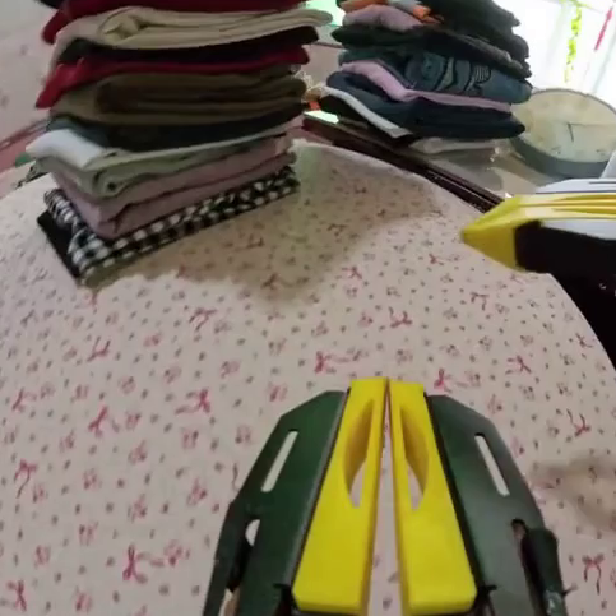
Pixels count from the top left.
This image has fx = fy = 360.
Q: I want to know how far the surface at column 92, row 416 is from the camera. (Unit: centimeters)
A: 28.8
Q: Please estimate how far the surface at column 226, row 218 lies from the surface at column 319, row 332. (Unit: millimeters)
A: 272
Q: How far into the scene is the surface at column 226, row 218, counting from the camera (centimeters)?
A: 53.4
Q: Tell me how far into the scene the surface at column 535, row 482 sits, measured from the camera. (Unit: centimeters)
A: 22.3
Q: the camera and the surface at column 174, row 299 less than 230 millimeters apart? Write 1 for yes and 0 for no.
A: 0
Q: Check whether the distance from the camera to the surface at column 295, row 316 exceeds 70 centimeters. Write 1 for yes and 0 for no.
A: 0
